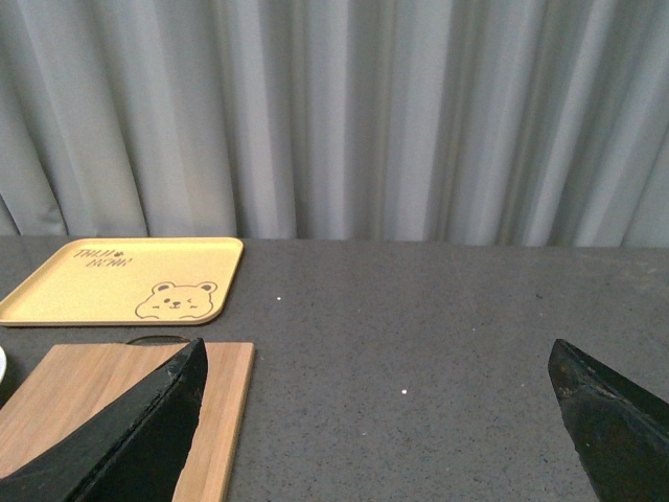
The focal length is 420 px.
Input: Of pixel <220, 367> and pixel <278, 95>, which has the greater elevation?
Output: Pixel <278, 95>
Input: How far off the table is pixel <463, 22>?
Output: 34.6 centimeters
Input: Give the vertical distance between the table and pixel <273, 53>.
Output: 30.5 centimeters
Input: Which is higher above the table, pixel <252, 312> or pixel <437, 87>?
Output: Pixel <437, 87>
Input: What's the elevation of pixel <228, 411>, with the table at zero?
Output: 1.5 centimeters
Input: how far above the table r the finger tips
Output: 27.0 centimeters
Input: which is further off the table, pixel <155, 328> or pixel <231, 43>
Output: Pixel <231, 43>
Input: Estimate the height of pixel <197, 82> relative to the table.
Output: 26.8 centimeters
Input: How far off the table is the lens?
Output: 33.8 centimeters
